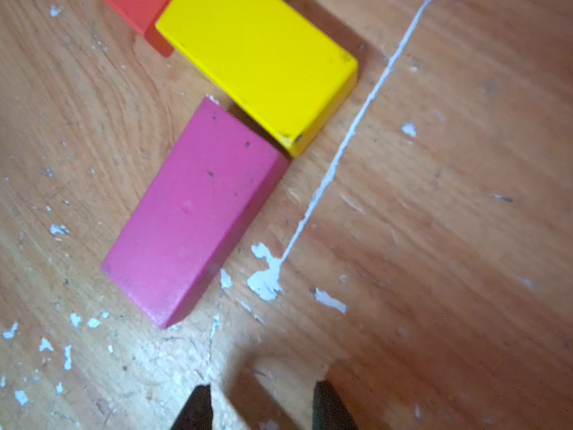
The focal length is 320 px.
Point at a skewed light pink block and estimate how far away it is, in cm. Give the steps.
Position in the image: (220, 173)
Endpoints: (133, 301), (248, 129)
Size in the image = sqrt((248 - 133)**2 + (301 - 129)**2) = 207 px
Actual size ~ 5.9 cm
Distance = focal length * actual size / size in the image = 320 * 5.9 / 207 = 9.1 cm
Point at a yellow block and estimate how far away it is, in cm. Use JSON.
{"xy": [281, 68], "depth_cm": 9.0}
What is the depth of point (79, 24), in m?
0.128
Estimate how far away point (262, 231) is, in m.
0.106
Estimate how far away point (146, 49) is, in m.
0.119
